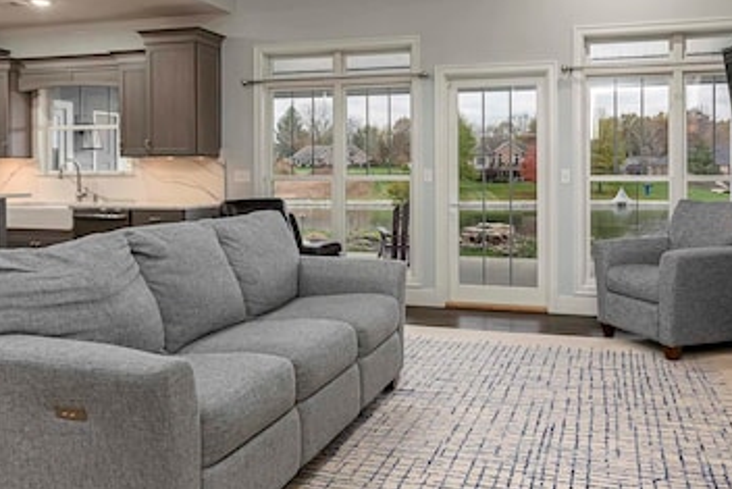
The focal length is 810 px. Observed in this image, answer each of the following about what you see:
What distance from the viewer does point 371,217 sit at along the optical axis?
7260 mm

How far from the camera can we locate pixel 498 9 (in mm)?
6724

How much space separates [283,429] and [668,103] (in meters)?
5.07

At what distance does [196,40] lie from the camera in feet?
23.2

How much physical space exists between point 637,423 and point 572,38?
3.85m

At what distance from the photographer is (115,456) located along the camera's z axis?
77.3 inches

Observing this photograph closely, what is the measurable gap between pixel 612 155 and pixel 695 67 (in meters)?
0.89

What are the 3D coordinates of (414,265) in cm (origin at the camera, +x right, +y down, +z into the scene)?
(42, 18, 706)

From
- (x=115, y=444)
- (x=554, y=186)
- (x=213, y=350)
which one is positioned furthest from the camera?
(x=554, y=186)

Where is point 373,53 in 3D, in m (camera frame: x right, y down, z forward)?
(0.06, -1.68, 7.12)

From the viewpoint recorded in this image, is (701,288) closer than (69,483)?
No

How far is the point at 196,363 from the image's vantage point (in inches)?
98.7

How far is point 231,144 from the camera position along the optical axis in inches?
294

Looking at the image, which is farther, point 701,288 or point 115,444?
point 701,288

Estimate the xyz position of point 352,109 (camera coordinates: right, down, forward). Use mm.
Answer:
(-125, -1212, 7261)

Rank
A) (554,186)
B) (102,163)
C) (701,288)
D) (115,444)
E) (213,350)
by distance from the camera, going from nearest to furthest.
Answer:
(115,444), (213,350), (701,288), (554,186), (102,163)

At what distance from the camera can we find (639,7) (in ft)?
21.1

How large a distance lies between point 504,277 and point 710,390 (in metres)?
2.83

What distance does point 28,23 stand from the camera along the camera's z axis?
7.87 m

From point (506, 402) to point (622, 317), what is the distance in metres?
1.74

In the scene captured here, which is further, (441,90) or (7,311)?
(441,90)

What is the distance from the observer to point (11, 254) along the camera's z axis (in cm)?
245

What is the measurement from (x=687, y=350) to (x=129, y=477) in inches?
160
